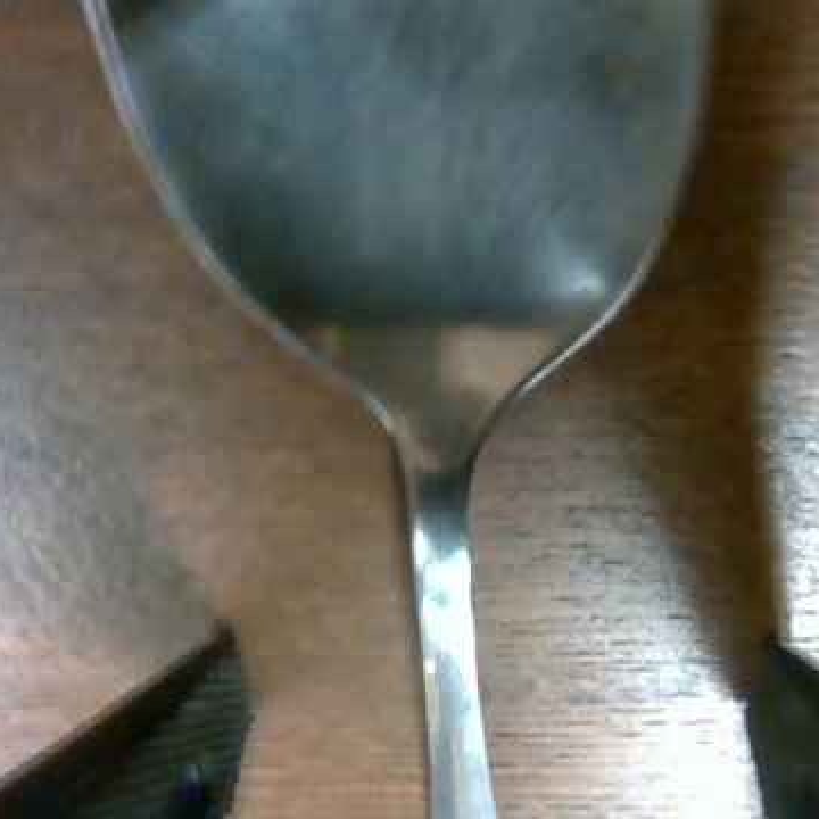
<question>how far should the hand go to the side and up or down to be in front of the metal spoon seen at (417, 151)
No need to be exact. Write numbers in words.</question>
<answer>Left: six millimetres; up: sixty-five millimetres</answer>
